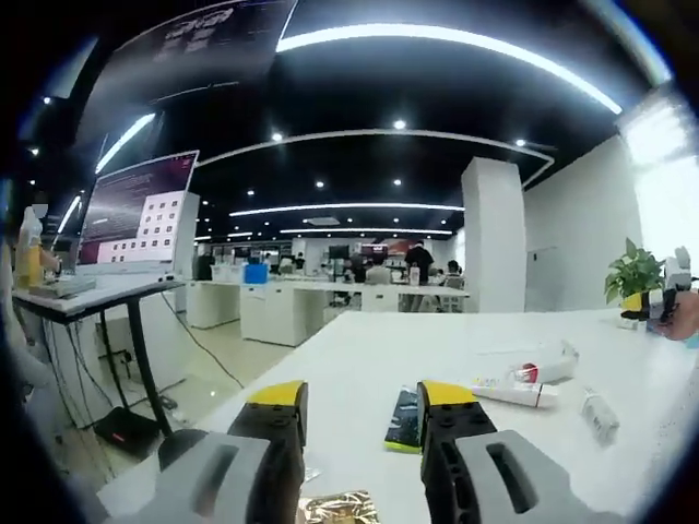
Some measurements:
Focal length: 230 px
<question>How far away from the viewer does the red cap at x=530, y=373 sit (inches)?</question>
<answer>around 11.2 inches</answer>
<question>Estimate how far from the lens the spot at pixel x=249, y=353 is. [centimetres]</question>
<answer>around 223.9 centimetres</answer>
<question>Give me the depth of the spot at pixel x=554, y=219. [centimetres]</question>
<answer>around 232.9 centimetres</answer>
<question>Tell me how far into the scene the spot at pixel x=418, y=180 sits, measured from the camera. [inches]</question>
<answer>around 149.0 inches</answer>
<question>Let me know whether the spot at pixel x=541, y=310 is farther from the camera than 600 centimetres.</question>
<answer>nope</answer>
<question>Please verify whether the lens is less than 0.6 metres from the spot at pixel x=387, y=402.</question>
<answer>yep</answer>
